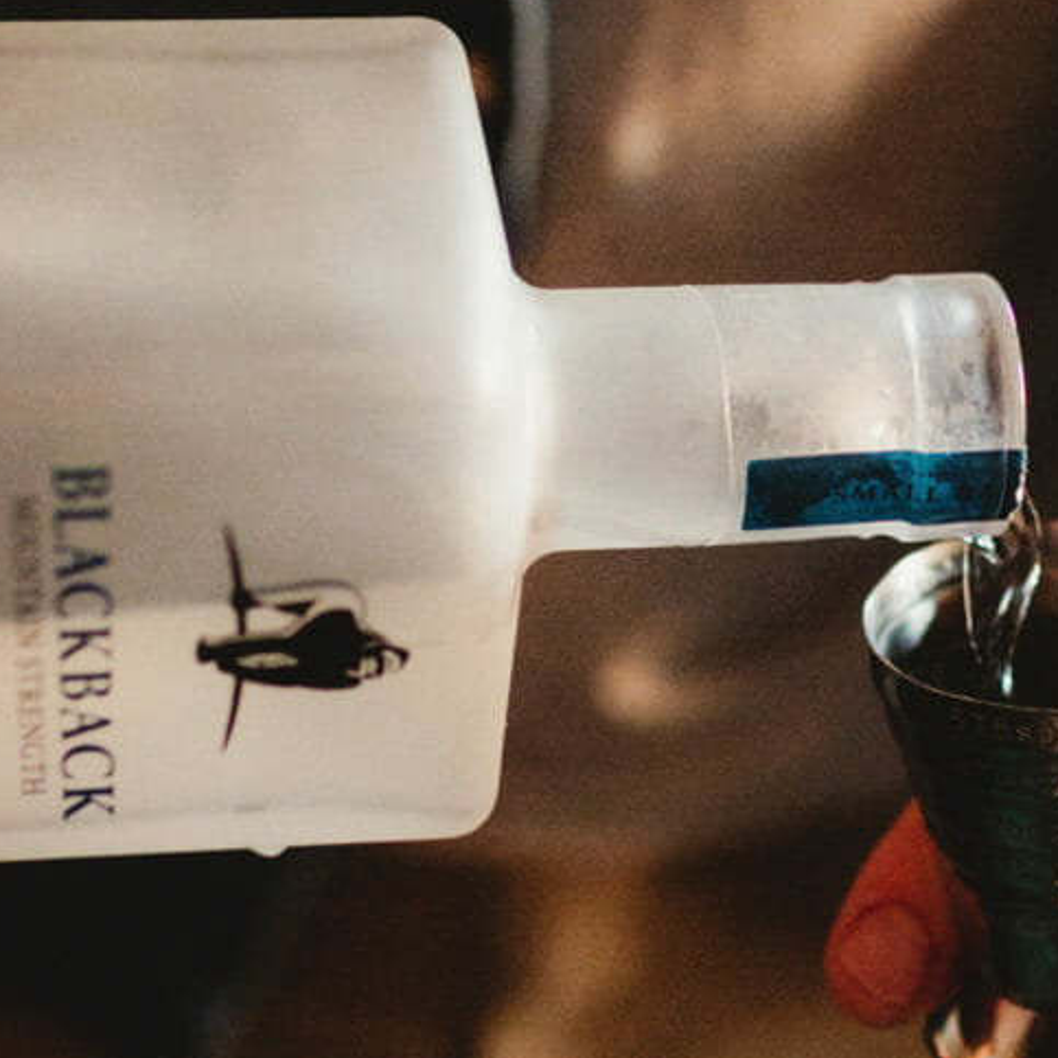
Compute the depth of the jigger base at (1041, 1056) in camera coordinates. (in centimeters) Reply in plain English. The depth of the jigger base at (1041, 1056) is 38.5 centimeters.
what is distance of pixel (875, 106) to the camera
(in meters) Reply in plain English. The camera is separated from pixel (875, 106) by 0.473 meters.
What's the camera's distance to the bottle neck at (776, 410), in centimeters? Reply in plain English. The bottle neck at (776, 410) is at a depth of 34.6 centimeters.
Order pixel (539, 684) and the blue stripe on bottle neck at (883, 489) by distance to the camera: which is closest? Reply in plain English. Pixel (539, 684) and the blue stripe on bottle neck at (883, 489) differ in depth, and the closer of them is the blue stripe on bottle neck at (883, 489).
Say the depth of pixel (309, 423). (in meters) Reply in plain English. Pixel (309, 423) appears at a camera distance of 0.333 meters.
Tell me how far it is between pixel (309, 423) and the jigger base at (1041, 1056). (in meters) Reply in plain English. distance from pixel (309, 423) to the jigger base at (1041, 1056) is roughly 0.115 meters
